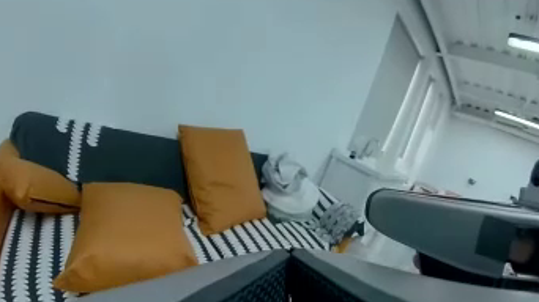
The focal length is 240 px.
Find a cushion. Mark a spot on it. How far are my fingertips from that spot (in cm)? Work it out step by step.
Where the fingertips would meet: at (306, 240), depth: about 11.0 cm
Cushion: at (223, 184), depth: about 106.2 cm
Forward = object depth - fingertip depth = 106.2 - 11.0 = 95.2 cm
Right of the fingertips: about -31.7 cm
Down from the fingertips: about 19.6 cm
Distance = sqrt(forward^2 + right^2 + down^2) = sqrt(95.2^2 + (-31.7)^2 + 19.6^2) = 102.2 cm
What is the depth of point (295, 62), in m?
1.50
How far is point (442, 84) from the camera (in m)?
4.04
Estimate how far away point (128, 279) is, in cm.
46.3
